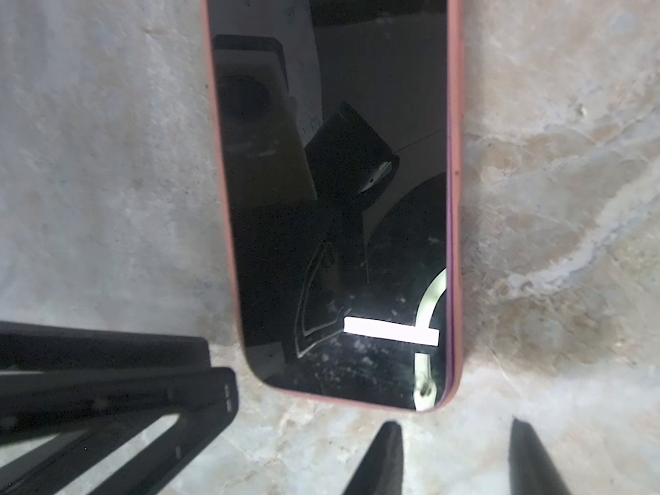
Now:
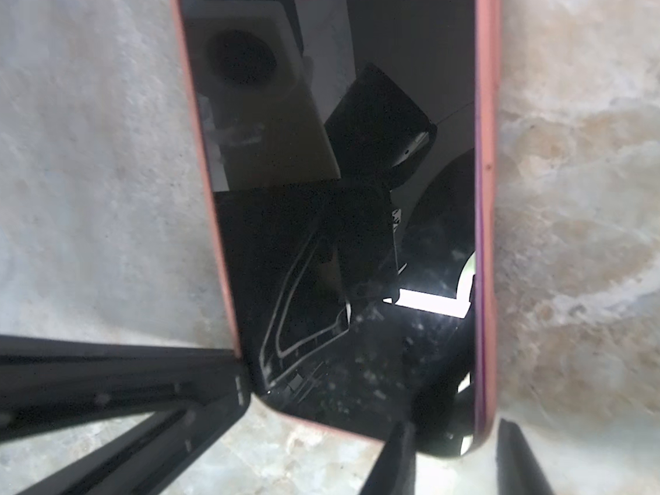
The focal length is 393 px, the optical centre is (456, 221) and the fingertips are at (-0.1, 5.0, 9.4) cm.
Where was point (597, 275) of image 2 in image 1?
[540, 256]
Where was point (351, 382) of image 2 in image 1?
[343, 352]
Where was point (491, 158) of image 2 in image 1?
[459, 167]
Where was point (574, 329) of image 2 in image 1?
[524, 301]
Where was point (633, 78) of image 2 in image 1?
[559, 110]
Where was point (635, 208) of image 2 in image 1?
[565, 205]
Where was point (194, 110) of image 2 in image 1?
[217, 129]
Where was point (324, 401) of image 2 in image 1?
[318, 372]
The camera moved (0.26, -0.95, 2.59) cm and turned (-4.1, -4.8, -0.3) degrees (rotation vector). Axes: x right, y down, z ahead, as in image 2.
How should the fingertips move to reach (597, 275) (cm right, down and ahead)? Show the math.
In image 1: (540, 256)
Lens distortion: small
Corrected for the turn = (540, 256) rotated by (4.1, 4.8, 0.3) degrees = (575, 229)
Disparity in y = 229 - 275 = -46 px
Pixels from centre = 229 - 221 = 8 px
Depth = (focal length × move down - pixels from centre × move ahead) / disparity = (393 × (-0.95) - 8 × 2.59) / (-46) = (-373.35 - 20.72) / (-46) = -394.07 / (-46) = 8.6 cm
Right of the camera = (x - centre x) × depth / focal length = (597 - 456) × 8.6 / 393 = 3.1 cm
Down from the camera = (y - centre y) × depth / focal length = (275 - 221) × 8.6 / 393 = 1.2 cm
From the fingertips = (right, down, depth) - fingertips = (3.1, 1.2, 8.6) - (-0.1, 5.0, 9.4) = (3.2, -3.8, -0.8) cm
If I closed now, would that point be between the fingertips? no
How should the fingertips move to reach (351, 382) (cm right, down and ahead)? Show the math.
In image 1: (343, 352)
Lens distortion: small
Corrected for the turn = (343, 352) rotated by (4.1, 4.8, 0.3) degrees = (379, 319)
Disparity in y = 319 - 382 = -63 px
Pixels from centre = 319 - 221 = 98 px
Depth = (focal length × move down - pixels from centre × move ahead) / disparity = (393 × (-0.95) - 98 × 2.59) / (-63) = (-373.35 - 253.82) / (-63) = -627.17 / (-63) = 10.0 cm
Right of the camera ≈ -2.6 cm
Down from the camera ≈ 3.8 cm
From the fingertips = (right, down, depth) - fingertips = (-2.6, 3.8, 10.0) - (-0.1, 5.0, 9.4) = (-2.5, -1.2, 0.6) cm
If I closed now, would that point be between the fingertips? maybe
